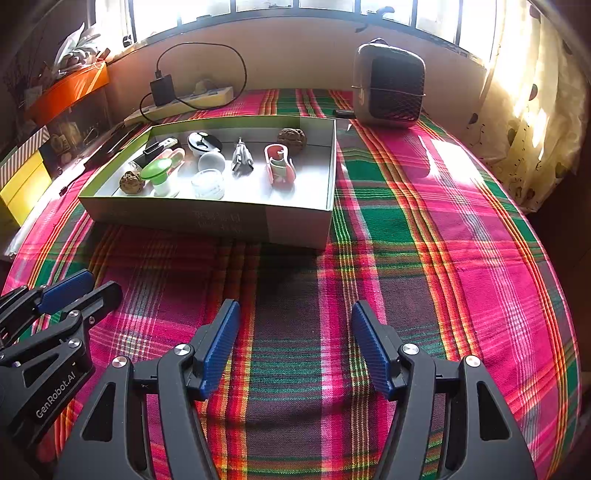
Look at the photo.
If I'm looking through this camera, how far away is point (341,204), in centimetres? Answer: 18.0cm
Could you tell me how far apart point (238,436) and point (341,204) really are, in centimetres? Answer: 17.6cm
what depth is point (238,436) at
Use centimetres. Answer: 8.1cm
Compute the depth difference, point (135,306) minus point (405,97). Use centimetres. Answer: -12.6cm
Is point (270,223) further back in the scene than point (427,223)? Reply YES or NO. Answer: NO
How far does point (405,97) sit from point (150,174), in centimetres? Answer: 33.7cm
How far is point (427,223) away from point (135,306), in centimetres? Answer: 23.3cm
